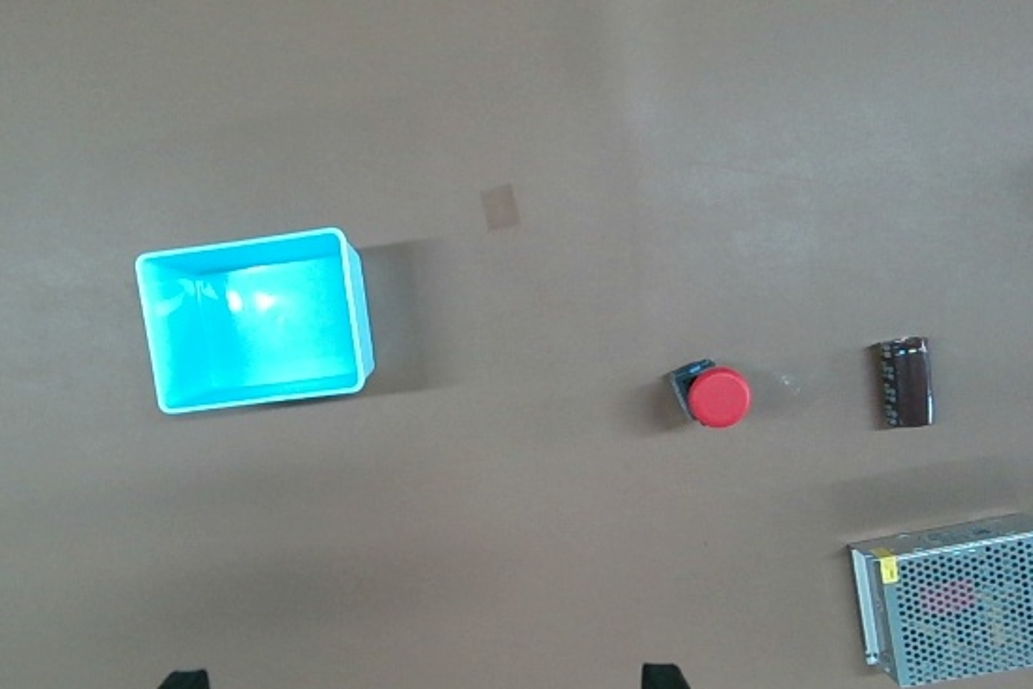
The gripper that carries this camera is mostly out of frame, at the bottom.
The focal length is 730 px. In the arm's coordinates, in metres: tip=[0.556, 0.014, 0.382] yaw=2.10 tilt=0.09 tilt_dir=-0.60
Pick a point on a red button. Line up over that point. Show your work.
Red button: at (719, 396)
Spot straight below the gripper: (504, 426)
Error right in the image ~ 0.141 m
Error up in the image ~ 0.030 m
Image right, in the arm's axes = (cos(yaw), sin(yaw)) = (cos(2.10), sin(2.10)) = (-0.505, 0.863)
Image up, in the arm's axes = (-sin(yaw), cos(yaw)) = (-0.863, -0.505)
Move = error right * image right + error up * image up = 0.141 * (-0.505, 0.863) + 0.030 * (-0.863, -0.505) = (-0.097, 0.107) m
Goal = tip + move = (0.556, 0.014) + (-0.097, 0.107) = (0.459, 0.121) m
Distance to move = sqrt((-0.097)**2 + 0.107**2) = 0.144 m
Lined up already (within 0.02 m)? 0.144 >= 0.02, so no
